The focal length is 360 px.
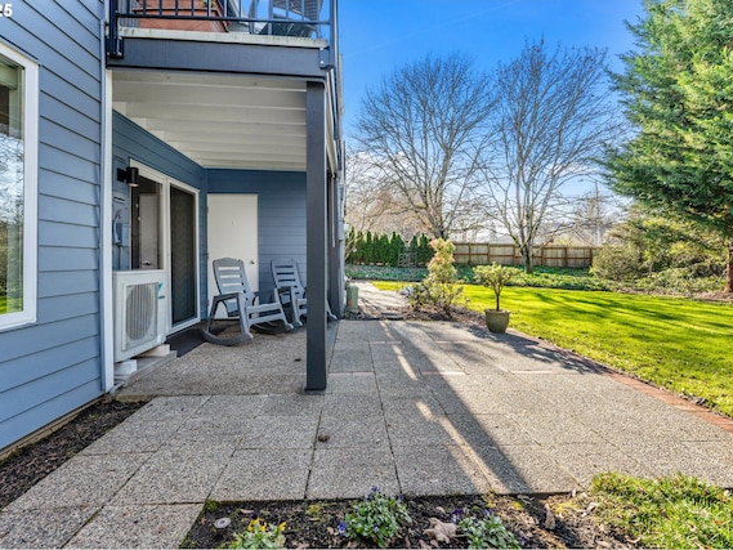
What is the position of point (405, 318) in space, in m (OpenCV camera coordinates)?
(0.65, 0.73, 6.09)

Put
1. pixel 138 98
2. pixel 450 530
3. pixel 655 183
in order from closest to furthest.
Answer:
pixel 450 530 < pixel 138 98 < pixel 655 183

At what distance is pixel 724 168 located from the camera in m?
4.65

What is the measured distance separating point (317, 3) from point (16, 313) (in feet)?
11.0

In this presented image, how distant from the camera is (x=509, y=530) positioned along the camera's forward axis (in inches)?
54.3

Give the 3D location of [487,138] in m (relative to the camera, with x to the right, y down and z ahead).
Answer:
(4.57, -5.15, 13.62)

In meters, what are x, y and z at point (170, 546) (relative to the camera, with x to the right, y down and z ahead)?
(-0.69, 0.96, 1.27)

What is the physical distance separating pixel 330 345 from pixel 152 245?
2445mm

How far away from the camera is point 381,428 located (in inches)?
87.3

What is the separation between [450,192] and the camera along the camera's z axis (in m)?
14.5

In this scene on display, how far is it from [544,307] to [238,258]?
6295 millimetres

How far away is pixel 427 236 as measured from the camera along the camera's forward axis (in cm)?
1671

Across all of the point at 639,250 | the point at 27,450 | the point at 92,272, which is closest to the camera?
the point at 27,450

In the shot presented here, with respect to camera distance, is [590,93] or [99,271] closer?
[99,271]

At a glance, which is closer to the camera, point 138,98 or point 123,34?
point 123,34

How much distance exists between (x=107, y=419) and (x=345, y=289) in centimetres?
491

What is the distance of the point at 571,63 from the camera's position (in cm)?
1246

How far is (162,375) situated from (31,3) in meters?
2.63

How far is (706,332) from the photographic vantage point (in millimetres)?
5299

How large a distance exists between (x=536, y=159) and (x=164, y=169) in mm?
12437

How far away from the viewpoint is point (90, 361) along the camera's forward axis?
2533 millimetres

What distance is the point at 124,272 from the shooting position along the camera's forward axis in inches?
115
